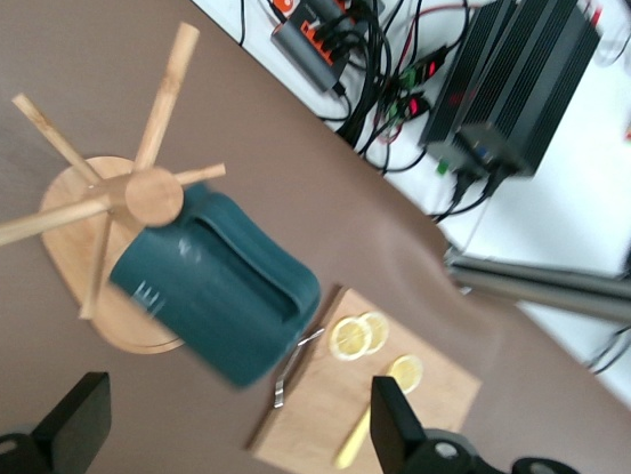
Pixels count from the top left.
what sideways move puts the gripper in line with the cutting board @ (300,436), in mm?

Right: 50 millimeters

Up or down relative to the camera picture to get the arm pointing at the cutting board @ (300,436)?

Down

